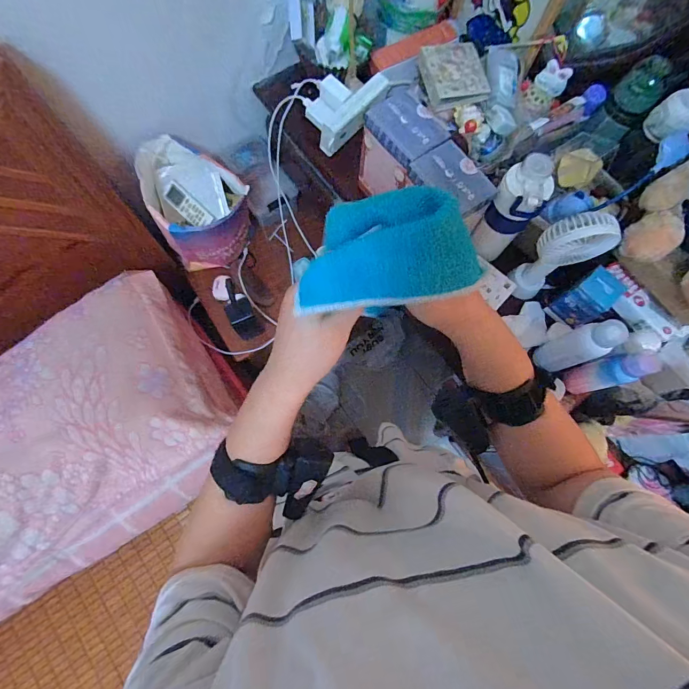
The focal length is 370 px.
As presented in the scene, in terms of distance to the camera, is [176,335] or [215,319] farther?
[215,319]

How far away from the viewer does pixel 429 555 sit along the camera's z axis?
232 millimetres

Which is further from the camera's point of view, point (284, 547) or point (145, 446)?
point (145, 446)

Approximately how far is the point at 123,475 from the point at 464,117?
2.900 feet

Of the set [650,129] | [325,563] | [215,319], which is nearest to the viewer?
[325,563]

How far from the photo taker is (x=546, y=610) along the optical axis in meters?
0.173

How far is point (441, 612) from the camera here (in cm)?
18.8

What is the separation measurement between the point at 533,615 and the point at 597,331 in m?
0.441

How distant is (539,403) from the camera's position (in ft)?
1.055

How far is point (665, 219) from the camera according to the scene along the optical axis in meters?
0.469

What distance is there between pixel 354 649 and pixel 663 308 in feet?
2.183

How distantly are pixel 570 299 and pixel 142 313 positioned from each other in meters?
0.753

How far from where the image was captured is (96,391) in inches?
24.55

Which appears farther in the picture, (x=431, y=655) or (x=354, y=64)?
(x=354, y=64)

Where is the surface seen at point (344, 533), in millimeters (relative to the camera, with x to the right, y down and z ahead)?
(0, 144, 284)

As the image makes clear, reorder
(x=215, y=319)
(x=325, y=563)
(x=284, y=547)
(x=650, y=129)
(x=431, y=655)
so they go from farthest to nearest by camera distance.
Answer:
(x=215, y=319), (x=650, y=129), (x=284, y=547), (x=325, y=563), (x=431, y=655)

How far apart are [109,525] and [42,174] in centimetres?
62.1

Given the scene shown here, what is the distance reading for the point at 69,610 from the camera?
29.14 inches

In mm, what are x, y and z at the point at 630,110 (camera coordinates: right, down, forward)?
(443, -362, 577)

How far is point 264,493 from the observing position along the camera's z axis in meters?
0.306

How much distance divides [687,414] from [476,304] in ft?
1.433

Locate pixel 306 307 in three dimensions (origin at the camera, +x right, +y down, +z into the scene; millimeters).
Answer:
(-27, -26, 263)

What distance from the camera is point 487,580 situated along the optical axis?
0.197 m
